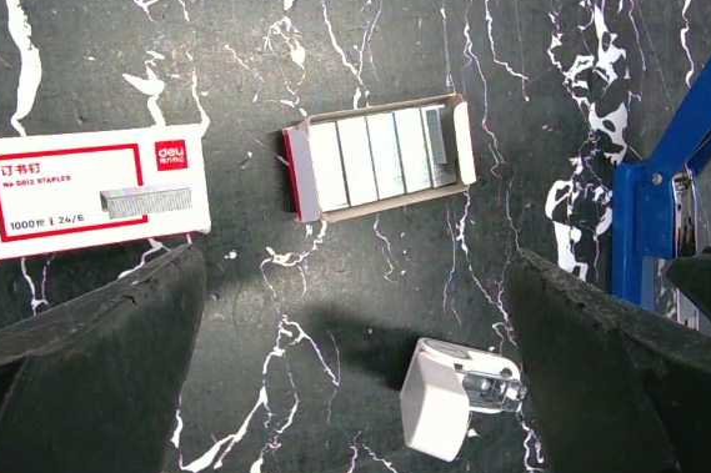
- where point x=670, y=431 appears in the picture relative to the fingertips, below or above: below
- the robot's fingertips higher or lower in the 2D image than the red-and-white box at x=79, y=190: lower
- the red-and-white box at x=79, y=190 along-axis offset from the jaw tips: 29 mm
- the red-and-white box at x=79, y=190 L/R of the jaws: left
